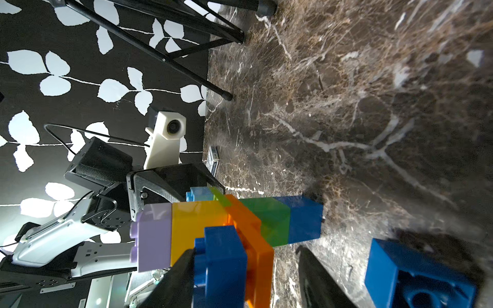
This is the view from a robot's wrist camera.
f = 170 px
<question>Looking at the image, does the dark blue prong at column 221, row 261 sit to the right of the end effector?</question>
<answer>no</answer>
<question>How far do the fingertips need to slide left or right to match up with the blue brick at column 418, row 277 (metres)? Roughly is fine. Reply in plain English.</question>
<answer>About 0.09 m to the right.</answer>
